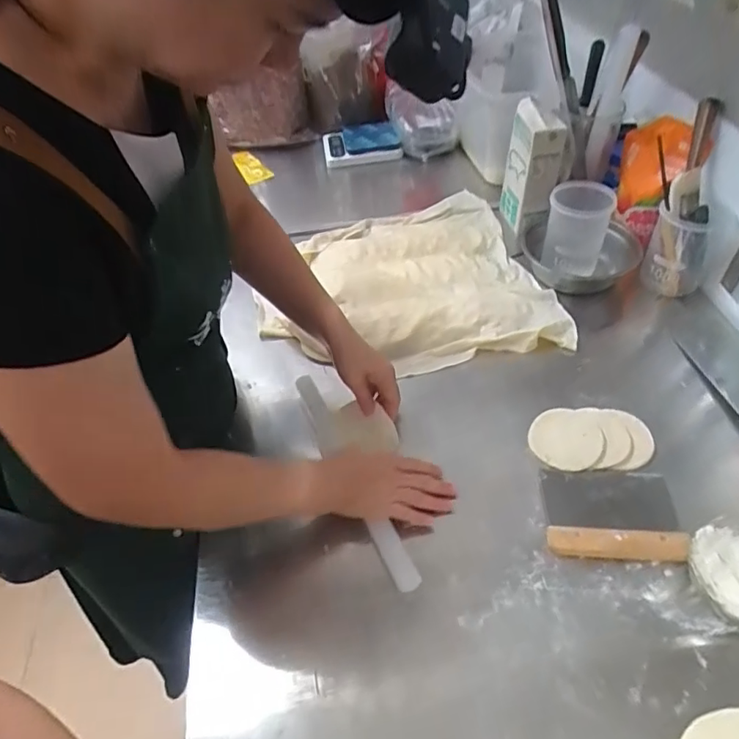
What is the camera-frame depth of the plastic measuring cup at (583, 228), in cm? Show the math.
Edges: (589, 181), (568, 274)
Actual span parallel to the image plane ≈ 15.6 cm
Span in pixels = √((589 − 568)² + (274 − 181)²) = 95 px
Focal length ≈ 550 px
Distance = focal length × actual span / span in pixels = 550 × 15.6 / 95 = 90.3 cm
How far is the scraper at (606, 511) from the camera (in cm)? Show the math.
Edges: (547, 532), (690, 535)
Actual span parallel to the image plane ≈ 16.6 cm
Span in pixels = √((690 − 547)² + (535 − 532)²) = 143 px
Distance = focal length × actual span / span in pixels = 550 × 16.6 / 143 = 63.8 cm
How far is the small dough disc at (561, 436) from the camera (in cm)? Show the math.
Edges: (527, 440), (605, 440)
Actual span parallel to the image plane ≈ 10.0 cm
Span in pixels = 605 − 527 = 78 px
Distance = focal length × actual span / span in pixels = 550 × 10.0 / 78 = 70.5 cm
